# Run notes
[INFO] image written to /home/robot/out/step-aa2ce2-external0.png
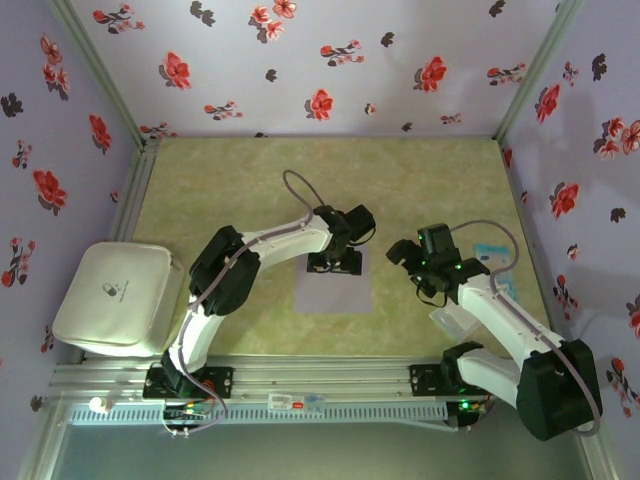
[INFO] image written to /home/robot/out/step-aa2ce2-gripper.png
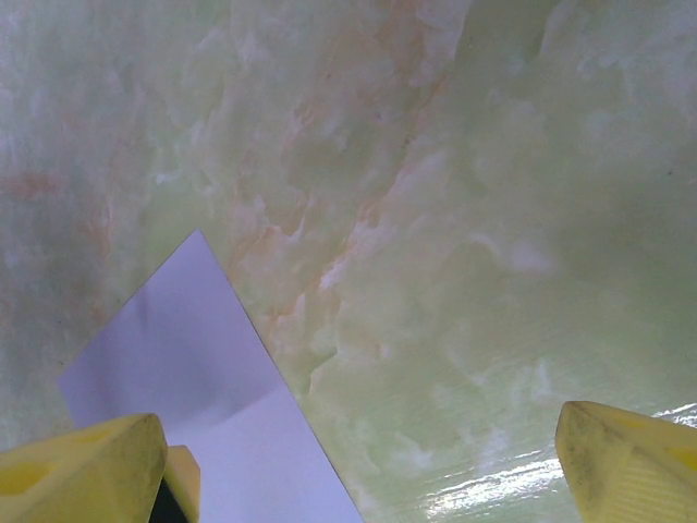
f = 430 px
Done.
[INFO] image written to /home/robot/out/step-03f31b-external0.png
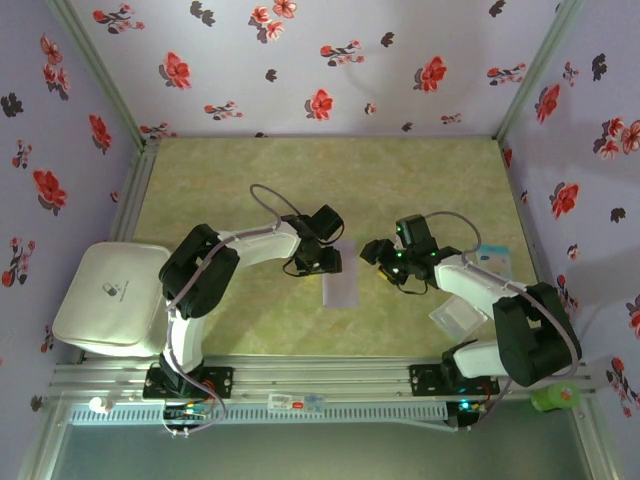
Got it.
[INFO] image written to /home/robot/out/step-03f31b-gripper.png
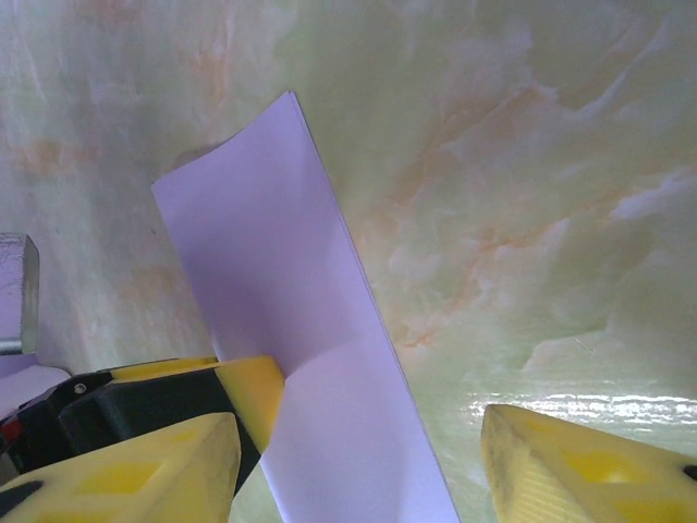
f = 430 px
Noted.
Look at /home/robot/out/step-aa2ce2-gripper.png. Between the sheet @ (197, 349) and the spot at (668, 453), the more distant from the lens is the sheet @ (197, 349).
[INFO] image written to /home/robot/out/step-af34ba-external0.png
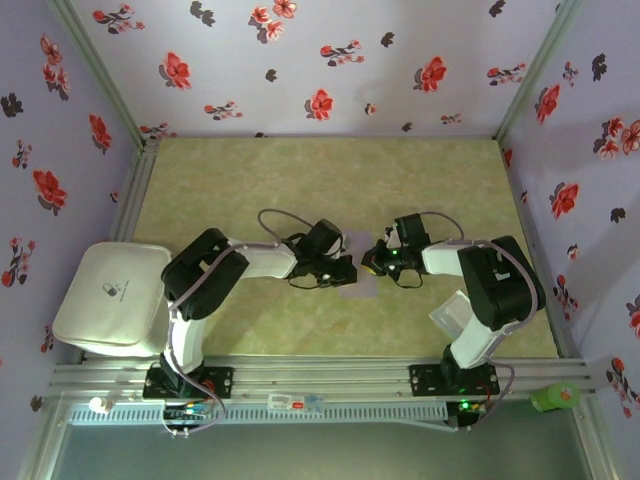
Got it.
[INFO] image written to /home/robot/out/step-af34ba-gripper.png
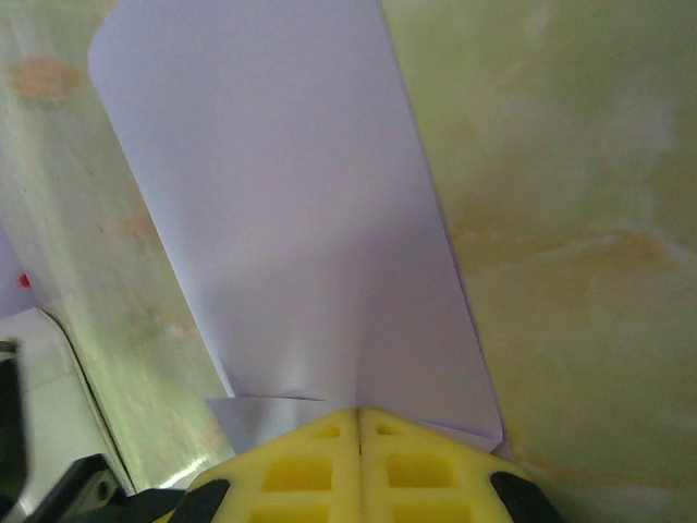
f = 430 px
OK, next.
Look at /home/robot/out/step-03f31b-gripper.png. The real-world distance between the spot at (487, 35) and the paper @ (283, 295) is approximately 12.4 cm.
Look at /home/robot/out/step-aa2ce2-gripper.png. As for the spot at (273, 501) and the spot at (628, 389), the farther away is the spot at (273, 501).
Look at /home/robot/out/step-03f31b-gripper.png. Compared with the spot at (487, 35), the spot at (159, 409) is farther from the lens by 3.2 cm.
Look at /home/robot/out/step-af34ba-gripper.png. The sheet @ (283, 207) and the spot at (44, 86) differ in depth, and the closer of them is the sheet @ (283, 207).
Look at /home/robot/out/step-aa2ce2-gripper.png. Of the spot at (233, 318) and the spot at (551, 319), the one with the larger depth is the spot at (233, 318).
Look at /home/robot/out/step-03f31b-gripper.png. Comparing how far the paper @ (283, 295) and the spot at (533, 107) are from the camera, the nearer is the spot at (533, 107).
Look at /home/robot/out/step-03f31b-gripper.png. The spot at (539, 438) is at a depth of 7.3 cm.
